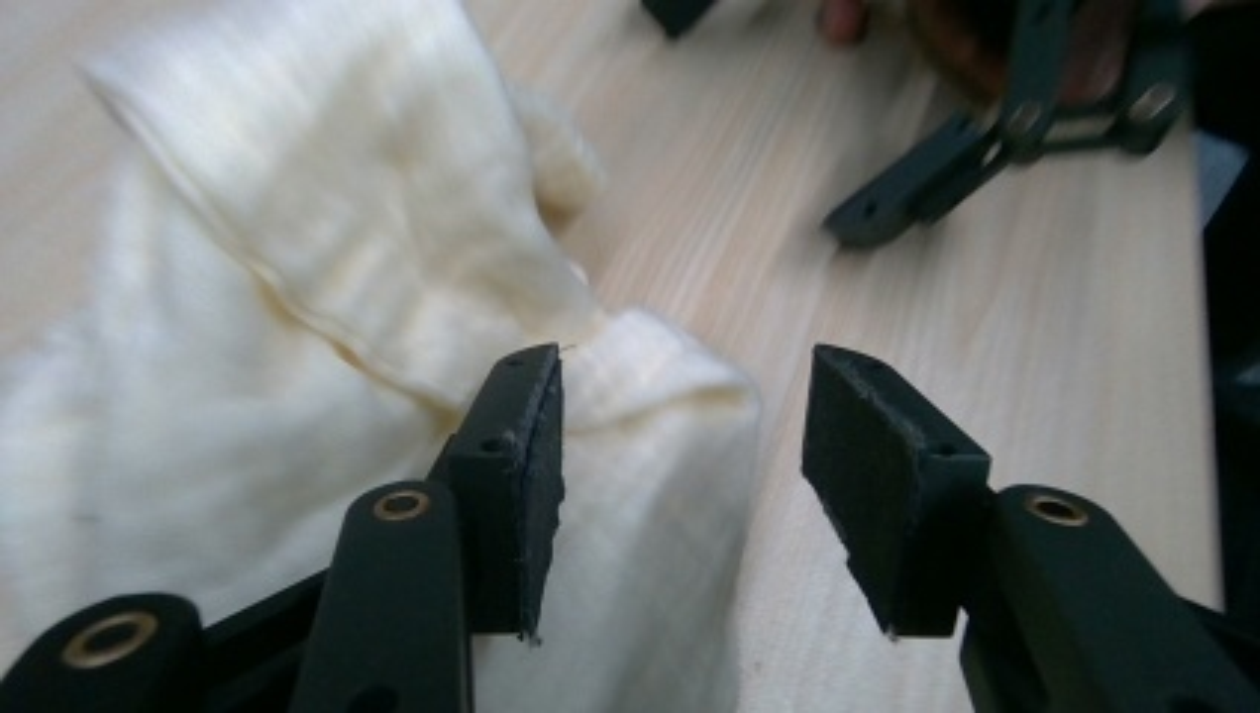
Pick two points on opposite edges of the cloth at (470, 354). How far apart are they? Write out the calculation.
Physical size ≈ 13.5 cm
Endpoints: (67, 323), (739, 376)
Size in the image = √((739 - 67)² + (376 - 323)²) = 674 px
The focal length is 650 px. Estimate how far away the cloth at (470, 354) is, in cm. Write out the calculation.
Distance from the camera = focal length × physical size / size in the image = 650 × 13.5 / 674 = 13.0 cm
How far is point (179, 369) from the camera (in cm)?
11.4
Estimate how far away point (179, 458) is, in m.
0.105
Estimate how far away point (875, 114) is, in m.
0.207
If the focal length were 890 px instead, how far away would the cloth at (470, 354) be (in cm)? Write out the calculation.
Distance from the camera = focal length × physical size / size in the image = 890 × 13.5 / 674 = 17.8 cm
